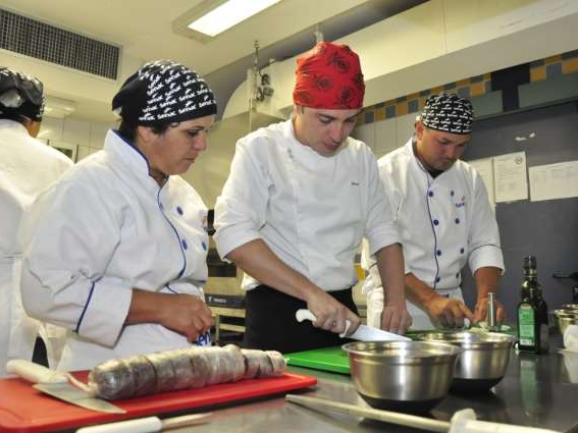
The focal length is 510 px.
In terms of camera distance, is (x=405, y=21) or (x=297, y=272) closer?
(x=297, y=272)

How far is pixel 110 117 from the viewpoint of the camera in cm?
405

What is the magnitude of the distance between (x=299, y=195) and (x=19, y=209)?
91cm

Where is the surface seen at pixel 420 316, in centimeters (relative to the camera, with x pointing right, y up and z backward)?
(48, -37, -184)

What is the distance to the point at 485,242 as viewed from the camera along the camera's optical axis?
6.62 feet

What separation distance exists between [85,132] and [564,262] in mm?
3581

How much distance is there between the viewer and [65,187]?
1.06 metres

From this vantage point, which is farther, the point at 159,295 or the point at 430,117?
the point at 430,117

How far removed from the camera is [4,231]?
1.63m

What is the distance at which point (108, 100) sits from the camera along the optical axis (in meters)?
3.62

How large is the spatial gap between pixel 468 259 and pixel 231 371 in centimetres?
152

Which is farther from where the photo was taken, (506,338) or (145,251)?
(145,251)

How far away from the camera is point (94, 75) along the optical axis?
3499 millimetres

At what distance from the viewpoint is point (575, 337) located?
52.7 inches

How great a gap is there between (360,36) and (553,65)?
1167 millimetres

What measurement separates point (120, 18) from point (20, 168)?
75.1 inches

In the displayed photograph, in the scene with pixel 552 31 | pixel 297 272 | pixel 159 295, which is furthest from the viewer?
pixel 552 31

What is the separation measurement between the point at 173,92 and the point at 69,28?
2643 mm

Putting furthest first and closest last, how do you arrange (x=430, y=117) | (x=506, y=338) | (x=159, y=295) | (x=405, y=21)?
(x=405, y=21)
(x=430, y=117)
(x=159, y=295)
(x=506, y=338)

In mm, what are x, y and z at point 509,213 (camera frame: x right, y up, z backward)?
(1369, 19, -3111)

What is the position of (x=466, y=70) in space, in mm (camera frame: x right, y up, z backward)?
(1046, 860, -2957)

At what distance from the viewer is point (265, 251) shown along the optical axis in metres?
1.33

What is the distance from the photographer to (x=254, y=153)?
1484mm
